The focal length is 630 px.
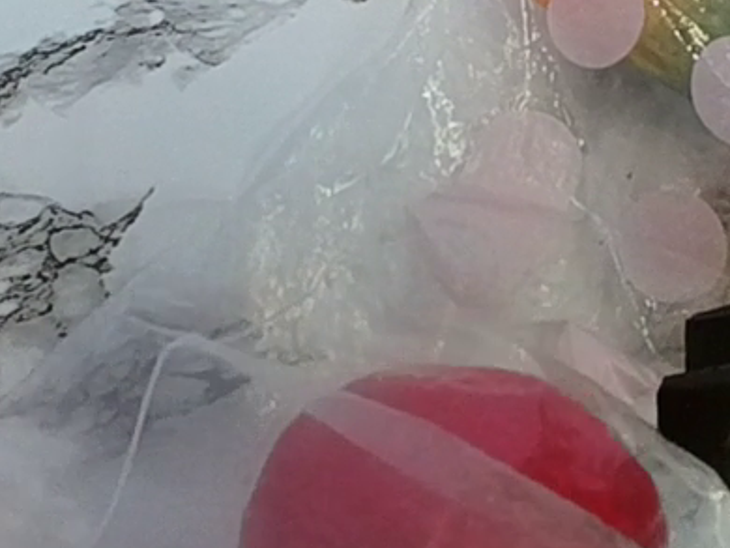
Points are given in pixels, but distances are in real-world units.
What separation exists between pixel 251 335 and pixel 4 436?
65mm

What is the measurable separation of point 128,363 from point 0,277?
0.040 meters

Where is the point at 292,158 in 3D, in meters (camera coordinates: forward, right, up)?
(0.156, -0.018, 0.029)

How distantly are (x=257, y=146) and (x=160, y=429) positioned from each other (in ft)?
0.235

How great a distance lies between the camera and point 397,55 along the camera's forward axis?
168 mm

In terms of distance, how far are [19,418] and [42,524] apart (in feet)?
0.081

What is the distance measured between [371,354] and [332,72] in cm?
7.6

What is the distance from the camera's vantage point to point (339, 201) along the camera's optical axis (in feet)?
0.508

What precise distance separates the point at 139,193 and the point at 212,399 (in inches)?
2.07

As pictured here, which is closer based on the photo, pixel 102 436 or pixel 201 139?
pixel 102 436

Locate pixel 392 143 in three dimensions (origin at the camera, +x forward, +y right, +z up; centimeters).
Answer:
(16.0, 0.7, 3.4)

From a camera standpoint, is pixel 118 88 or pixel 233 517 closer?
pixel 233 517

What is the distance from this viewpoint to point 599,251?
0.516 ft

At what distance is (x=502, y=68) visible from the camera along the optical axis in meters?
0.169

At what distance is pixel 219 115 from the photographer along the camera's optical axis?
0.156m

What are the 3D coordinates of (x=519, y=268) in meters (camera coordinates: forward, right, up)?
(0.153, 0.038, 0.001)

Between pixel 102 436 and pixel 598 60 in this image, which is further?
pixel 598 60

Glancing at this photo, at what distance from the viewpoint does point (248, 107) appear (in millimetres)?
158

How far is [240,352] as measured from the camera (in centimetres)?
14.2

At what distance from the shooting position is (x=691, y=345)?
0.403 feet

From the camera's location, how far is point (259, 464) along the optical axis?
0.445 feet
